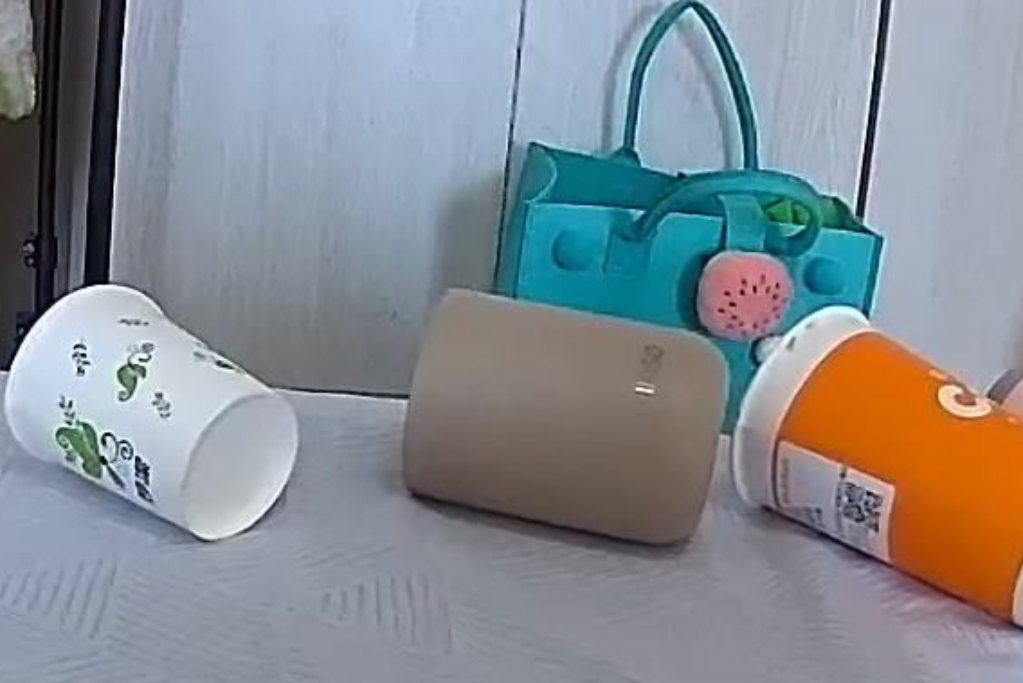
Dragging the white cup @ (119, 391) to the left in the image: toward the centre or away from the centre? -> away from the centre
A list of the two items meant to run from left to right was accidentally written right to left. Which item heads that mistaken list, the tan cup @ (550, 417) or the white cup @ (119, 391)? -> the tan cup
